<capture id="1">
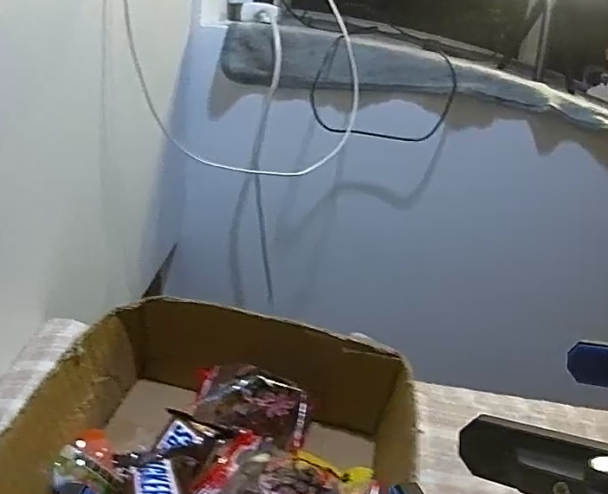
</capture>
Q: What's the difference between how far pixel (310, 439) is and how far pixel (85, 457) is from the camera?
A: around 64 millimeters
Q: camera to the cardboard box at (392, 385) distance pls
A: around 289 millimeters
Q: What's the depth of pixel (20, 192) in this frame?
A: around 313 millimeters
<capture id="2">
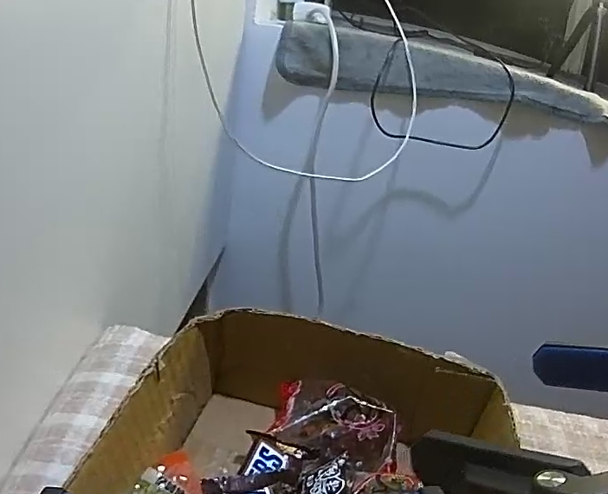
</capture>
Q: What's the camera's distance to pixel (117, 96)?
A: around 328 millimeters
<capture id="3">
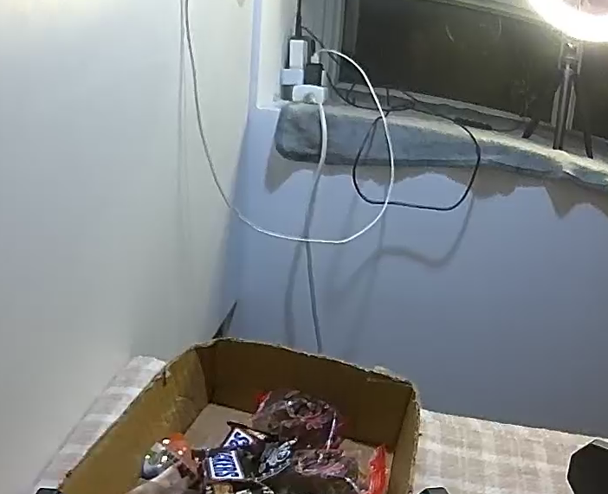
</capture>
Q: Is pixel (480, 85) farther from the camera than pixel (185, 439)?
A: yes
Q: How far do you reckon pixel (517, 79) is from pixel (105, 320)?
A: around 1404 millimeters
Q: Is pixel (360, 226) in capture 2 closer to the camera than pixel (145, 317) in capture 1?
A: no
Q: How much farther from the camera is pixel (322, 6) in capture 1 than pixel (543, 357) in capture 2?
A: 1145 millimeters
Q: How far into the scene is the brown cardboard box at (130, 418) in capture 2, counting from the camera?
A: around 212 millimeters
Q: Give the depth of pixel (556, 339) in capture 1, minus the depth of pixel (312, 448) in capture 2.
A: 553 millimeters
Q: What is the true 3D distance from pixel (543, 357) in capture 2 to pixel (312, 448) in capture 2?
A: around 118 millimeters
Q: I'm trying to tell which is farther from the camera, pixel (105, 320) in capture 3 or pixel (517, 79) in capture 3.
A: pixel (517, 79) in capture 3
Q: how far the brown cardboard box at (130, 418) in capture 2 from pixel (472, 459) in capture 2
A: around 148 millimeters
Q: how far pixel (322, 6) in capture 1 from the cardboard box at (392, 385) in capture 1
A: around 1295 millimeters
